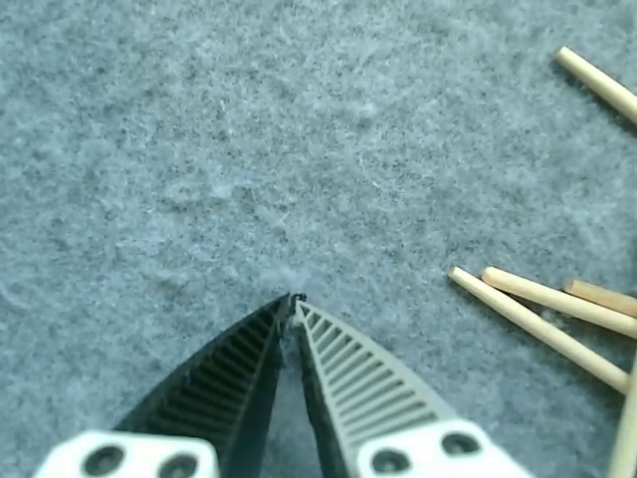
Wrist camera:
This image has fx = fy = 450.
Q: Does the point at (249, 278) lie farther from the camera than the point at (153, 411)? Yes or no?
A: Yes.
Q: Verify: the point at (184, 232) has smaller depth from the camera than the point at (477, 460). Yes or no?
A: No.
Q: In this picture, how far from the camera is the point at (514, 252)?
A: 13.8 centimetres.
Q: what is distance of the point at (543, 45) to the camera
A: 14.3 centimetres.
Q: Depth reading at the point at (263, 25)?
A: 14.1 centimetres.
